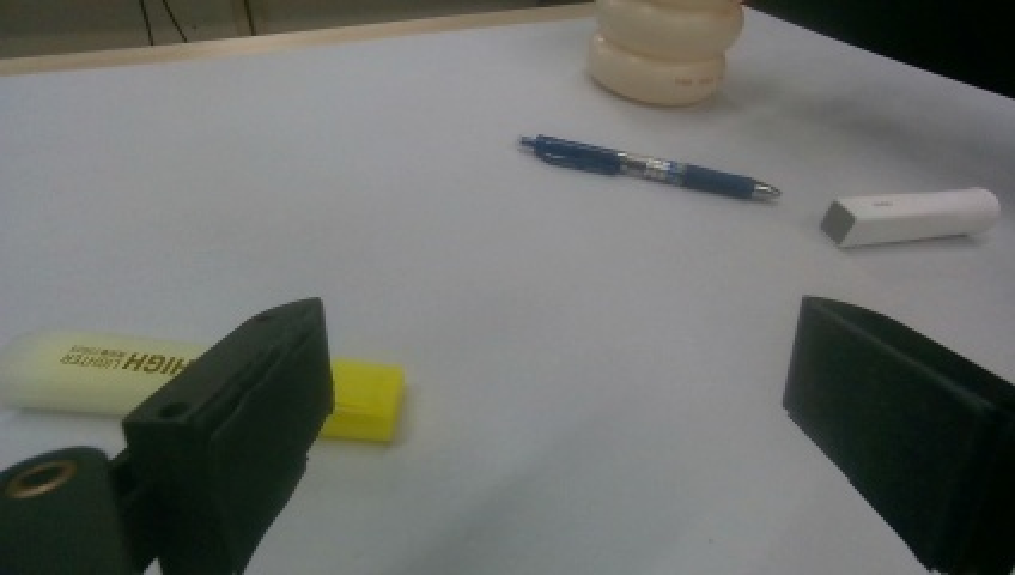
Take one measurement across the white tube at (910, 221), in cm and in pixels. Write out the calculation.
Actual size ≈ 2.4 cm
Edge pixels: (909, 195), (912, 240)
Size in pixels = sqrt((912 - 909)^2 + (240 - 195)^2) = 45 px
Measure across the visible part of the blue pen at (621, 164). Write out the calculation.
Actual size ≈ 14.6 cm
Edge pixels: (519, 144), (780, 196)
Size in pixels = sqrt((780 - 519)^2 + (196 - 144)^2) = 266 px
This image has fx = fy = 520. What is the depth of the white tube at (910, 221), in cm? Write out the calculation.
Depth = focal length * actual size / size in pixels = 520 * 2.4 / 45 = 27.7 cm
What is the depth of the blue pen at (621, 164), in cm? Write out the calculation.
Depth = focal length * actual size / size in pixels = 520 * 14.6 / 266 = 28.5 cm
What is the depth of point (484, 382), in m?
0.179
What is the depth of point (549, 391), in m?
0.179
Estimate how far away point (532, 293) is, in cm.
21.4
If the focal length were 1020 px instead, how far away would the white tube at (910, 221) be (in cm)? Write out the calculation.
Depth = focal length * actual size / size in pixels = 1020 * 2.4 / 45 = 54.4 cm
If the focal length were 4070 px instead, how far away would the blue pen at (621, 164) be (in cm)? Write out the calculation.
Depth = focal length * actual size / size in pixels = 4070 * 14.6 / 266 = 223.4 cm
